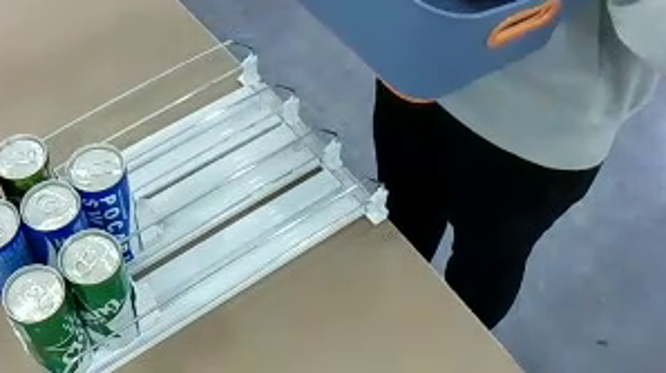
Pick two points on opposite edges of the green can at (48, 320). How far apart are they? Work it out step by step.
Actual size ≈ 4.9 cm
Edges: (20, 335), (74, 308)
Apparent size = √((74 - 20)² + (335 - 308)²) = 60 px
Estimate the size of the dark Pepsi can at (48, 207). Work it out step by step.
Actual size ≈ 6.0 cm
Edges: (42, 181), (59, 248)
Apparent size = √((59 - 42)² + (248 - 181)²) = 69 px
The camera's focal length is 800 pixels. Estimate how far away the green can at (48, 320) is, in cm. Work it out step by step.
Depth = focal length × actual size / apparent size = 800 × 4.9 / 60 = 65.3 cm
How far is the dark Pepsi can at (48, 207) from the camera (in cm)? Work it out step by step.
Depth = focal length × actual size / apparent size = 800 × 6.0 / 69 = 69.6 cm
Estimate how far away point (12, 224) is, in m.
0.652
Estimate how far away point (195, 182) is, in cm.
83.5
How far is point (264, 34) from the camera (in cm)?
213.7
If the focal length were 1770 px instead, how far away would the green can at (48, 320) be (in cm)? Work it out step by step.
Depth = focal length × actual size / apparent size = 1770 × 4.9 / 60 = 144.6 cm
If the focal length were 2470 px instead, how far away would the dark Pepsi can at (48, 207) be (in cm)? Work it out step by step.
Depth = focal length × actual size / apparent size = 2470 × 6.0 / 69 = 214.8 cm
